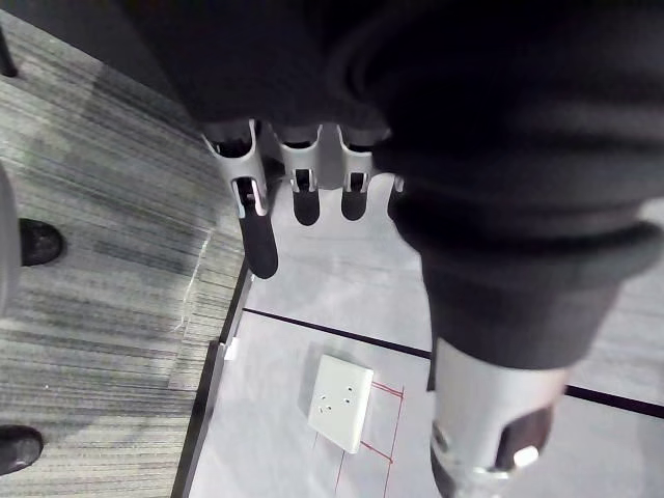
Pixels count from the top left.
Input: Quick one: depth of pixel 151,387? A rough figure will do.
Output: Approximately 579 mm
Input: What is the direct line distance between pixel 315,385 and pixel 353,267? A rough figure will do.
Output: Approximately 158 mm
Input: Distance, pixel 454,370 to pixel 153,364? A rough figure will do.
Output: Approximately 648 mm
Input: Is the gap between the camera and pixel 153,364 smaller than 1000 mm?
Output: Yes
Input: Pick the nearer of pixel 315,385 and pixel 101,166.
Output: Pixel 315,385
